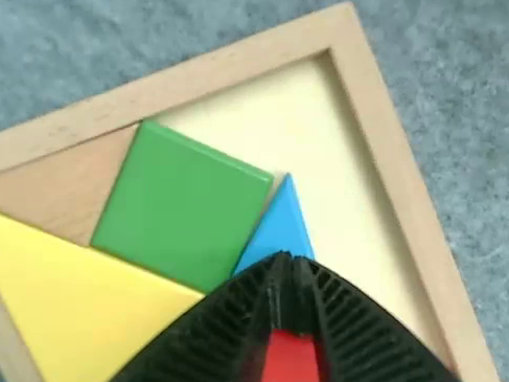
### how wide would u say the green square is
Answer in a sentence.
In reality, the green square is 35 millimetres wide.

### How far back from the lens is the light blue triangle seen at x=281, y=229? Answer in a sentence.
The distance between the lens and the light blue triangle seen at x=281, y=229 is 120 millimetres.

